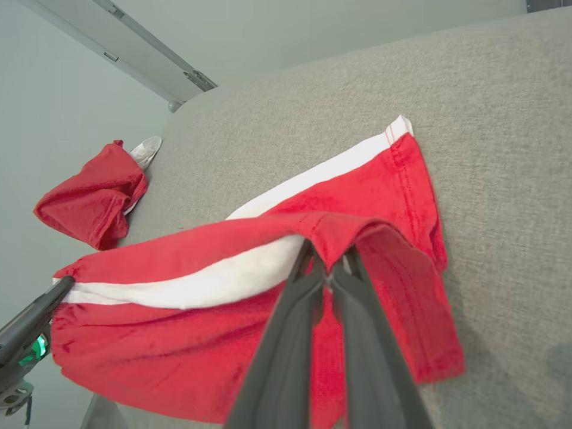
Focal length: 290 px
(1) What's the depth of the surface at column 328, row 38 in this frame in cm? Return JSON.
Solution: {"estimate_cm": 63.6}
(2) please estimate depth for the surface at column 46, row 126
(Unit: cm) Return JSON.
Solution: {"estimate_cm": 82.7}
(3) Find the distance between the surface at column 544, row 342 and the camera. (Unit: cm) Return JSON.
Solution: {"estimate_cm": 12.2}
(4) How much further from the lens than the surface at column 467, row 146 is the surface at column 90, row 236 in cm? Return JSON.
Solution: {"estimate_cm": 29.7}
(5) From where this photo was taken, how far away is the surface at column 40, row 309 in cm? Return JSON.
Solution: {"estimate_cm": 26.6}
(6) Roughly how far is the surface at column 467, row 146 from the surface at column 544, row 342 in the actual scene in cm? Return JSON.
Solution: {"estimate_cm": 12.1}
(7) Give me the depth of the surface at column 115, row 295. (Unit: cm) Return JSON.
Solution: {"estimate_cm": 23.8}
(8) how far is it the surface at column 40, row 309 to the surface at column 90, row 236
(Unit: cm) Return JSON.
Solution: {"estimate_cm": 23.7}
